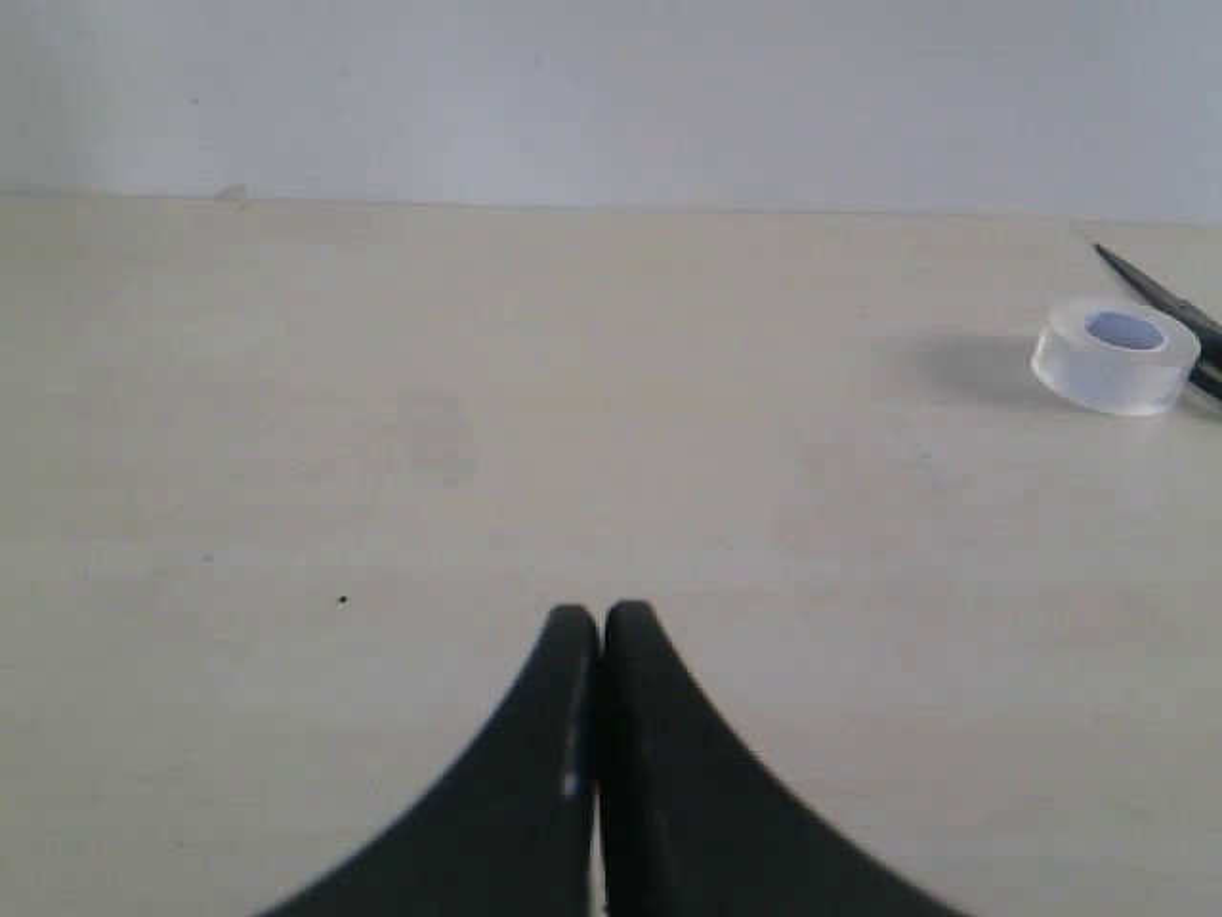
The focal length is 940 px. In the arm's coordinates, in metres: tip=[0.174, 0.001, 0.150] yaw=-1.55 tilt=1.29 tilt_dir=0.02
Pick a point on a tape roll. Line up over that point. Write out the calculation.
Tape roll: at (1116, 352)
Spot straight below the gripper: below the picture
Gap right in the picture: about 0.260 m
Gap up in the picture: about 0.321 m
Picture right, in the arm's axes = (cos(yaw), sin(yaw)) = (cos(-1.55), sin(-1.55)) = (0.021, -1.000)
Picture up, in the arm's axes = (-sin(yaw), cos(yaw)) = (1.000, 0.021)
Move = gap right * picture right + gap up * picture up = 0.260 * (0.021, -1.000) + 0.321 * (1.000, 0.021) = (0.326, -0.253) m
New position = tip + move = (0.174, 0.001) + (0.326, -0.253) = (0.500, -0.252) m
Length of the move = sqrt(0.326^2 + (-0.253)^2) = 0.413 m
Lined up to begin with (within 0.02 m)? 0.413 >= 0.02, so no
